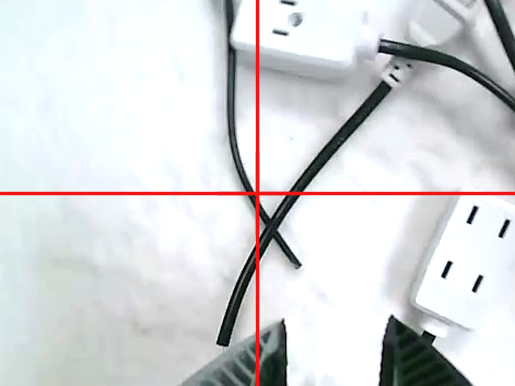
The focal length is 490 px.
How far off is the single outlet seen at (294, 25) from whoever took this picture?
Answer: 19.0 cm
